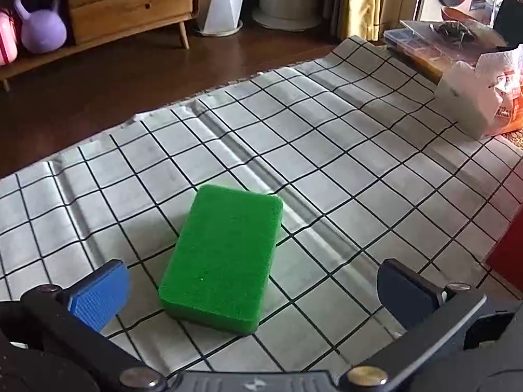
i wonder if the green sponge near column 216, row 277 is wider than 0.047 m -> Yes
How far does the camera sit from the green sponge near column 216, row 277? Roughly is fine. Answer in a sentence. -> Looking through the camera, the green sponge near column 216, row 277 is about 24 cm away.
